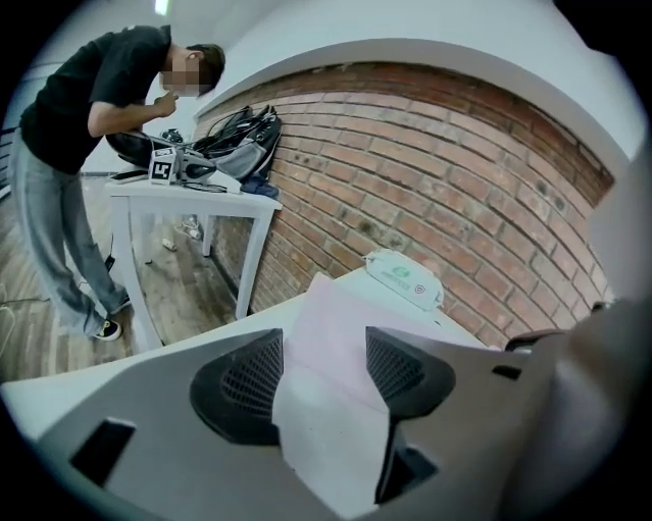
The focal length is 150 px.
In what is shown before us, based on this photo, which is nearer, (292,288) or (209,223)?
(292,288)

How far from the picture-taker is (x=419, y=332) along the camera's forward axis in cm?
16.7

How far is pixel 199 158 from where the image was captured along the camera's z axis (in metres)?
0.324

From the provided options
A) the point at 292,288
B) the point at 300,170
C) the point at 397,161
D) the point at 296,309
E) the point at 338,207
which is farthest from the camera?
the point at 292,288

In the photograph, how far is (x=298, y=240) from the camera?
593 mm

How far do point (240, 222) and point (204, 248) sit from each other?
633 millimetres

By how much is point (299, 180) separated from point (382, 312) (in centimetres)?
56.6

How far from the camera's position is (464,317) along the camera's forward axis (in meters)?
0.312

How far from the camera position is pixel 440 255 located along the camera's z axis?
34.0 cm

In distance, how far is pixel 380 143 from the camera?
0.379 metres

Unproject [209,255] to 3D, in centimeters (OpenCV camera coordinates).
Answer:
(-107.5, -4.1, 122.7)

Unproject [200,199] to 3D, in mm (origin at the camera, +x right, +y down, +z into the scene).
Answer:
(-372, -179, 362)

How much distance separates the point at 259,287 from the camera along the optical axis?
792mm

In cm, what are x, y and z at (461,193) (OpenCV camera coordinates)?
(33.8, -16.5, 28.9)

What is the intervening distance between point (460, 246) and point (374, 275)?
0.239 metres

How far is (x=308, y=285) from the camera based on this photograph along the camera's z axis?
1.947 ft

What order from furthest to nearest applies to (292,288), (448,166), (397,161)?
1. (292,288)
2. (397,161)
3. (448,166)

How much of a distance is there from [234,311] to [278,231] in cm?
67.2

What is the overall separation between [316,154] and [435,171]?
40.5 centimetres

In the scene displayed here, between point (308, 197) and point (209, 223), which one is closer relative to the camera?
point (308, 197)

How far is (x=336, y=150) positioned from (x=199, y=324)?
114.7 centimetres

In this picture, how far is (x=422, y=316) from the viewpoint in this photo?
10.43 inches
